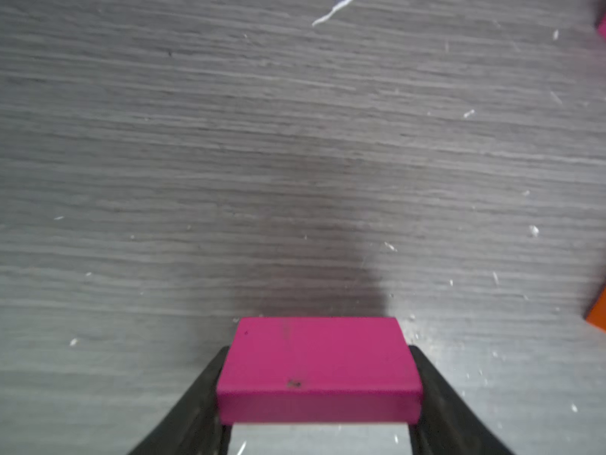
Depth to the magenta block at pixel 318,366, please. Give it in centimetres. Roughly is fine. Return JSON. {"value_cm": 7}
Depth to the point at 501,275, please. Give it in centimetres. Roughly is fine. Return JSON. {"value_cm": 10}
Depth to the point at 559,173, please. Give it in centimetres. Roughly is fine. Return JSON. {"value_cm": 10}
